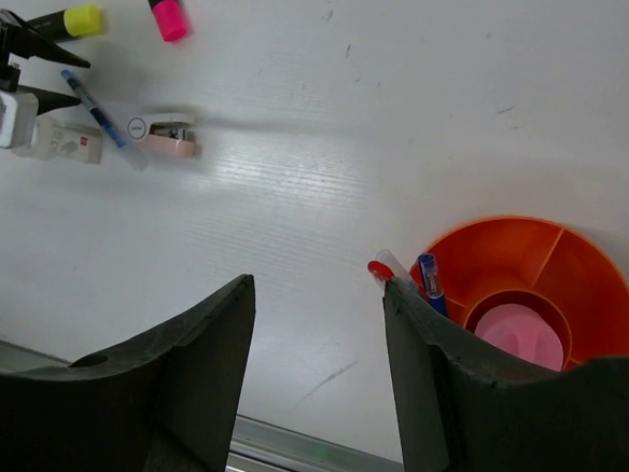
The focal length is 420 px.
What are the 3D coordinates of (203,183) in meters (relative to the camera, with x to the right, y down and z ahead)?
(-0.112, -0.053, 0.432)

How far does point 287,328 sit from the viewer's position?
417 millimetres

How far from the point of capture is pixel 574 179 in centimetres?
33.4

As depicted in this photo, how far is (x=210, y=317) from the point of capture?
104 millimetres

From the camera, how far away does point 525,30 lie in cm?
33.6

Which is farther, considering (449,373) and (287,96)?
(287,96)

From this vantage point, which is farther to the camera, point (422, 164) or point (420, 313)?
point (422, 164)

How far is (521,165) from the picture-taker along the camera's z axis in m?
0.345

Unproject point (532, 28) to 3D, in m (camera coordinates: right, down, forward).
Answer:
(0.180, -0.171, 0.334)

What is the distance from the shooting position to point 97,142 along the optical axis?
45.8 centimetres

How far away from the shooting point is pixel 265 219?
415 millimetres

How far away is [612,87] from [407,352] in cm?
34.1

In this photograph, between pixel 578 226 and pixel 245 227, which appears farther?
pixel 245 227

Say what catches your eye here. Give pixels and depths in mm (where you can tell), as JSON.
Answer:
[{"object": "pink tube", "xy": [519, 336], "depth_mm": 218}, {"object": "orange cup", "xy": [589, 250], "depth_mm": 257}, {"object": "red pen", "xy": [385, 268]}, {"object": "blue pen", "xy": [431, 283], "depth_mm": 260}]

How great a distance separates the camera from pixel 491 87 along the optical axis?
1.138ft

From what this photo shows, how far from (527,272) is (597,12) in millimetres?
216

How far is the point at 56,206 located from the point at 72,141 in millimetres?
81

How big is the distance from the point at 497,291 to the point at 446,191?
5.31 inches
